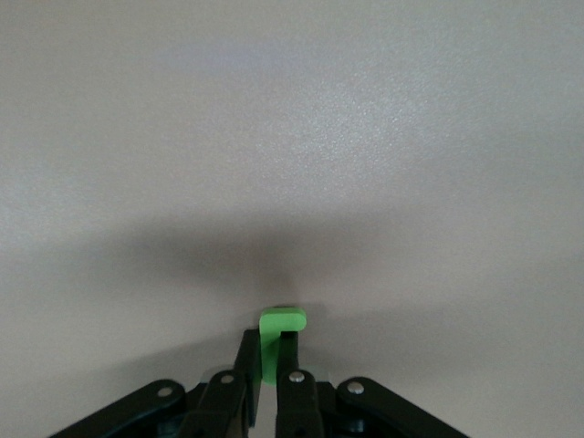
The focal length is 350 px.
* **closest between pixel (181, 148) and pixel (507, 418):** Pixel (181, 148).
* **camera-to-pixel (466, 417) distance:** 18.4 cm.
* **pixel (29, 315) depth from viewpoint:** 17.1 cm.
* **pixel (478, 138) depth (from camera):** 15.1 cm.
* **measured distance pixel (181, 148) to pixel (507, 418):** 21.2 cm.
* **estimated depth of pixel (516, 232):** 16.0 cm.
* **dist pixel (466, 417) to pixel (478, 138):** 14.3 cm.
